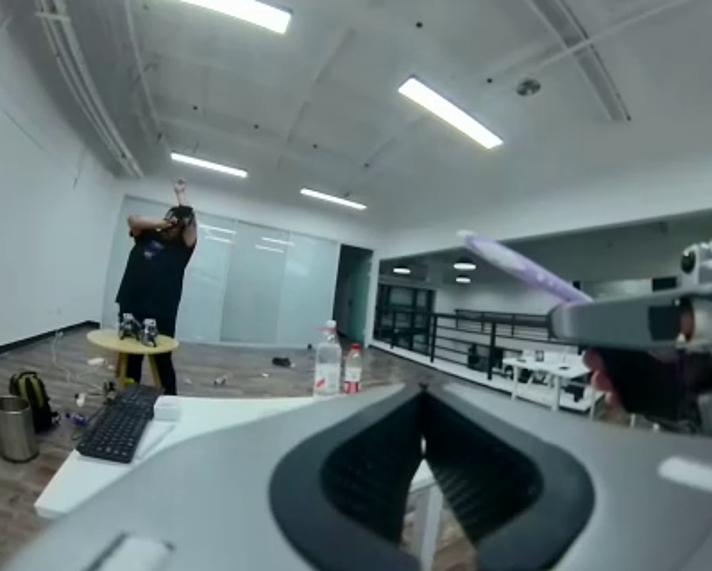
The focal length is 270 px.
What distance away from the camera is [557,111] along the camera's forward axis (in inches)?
87.49

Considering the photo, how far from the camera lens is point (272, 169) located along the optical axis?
5.29m

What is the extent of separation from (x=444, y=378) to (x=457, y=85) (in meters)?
3.96

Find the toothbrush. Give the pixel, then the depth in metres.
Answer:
(528,274), 0.157 metres

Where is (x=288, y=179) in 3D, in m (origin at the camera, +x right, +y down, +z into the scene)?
(-1.464, -2.183, 5.457)

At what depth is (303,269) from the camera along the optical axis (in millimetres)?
5589

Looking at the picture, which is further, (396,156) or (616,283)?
(616,283)

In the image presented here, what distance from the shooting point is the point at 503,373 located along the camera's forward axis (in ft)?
11.77

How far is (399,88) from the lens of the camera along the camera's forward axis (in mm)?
1733

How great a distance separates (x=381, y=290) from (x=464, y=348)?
2.10 metres

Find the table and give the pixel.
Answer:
(181, 430)

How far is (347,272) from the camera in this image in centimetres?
619.4

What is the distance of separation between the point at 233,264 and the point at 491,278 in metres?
5.16

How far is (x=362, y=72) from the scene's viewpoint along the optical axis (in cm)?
259.9

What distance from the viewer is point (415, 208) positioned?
5.06 meters

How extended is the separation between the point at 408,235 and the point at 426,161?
1.50m

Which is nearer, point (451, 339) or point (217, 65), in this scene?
point (217, 65)

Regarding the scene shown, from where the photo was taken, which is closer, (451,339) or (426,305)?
(451,339)

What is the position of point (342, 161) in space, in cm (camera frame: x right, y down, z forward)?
(-31.0, -231.3, 480.5)
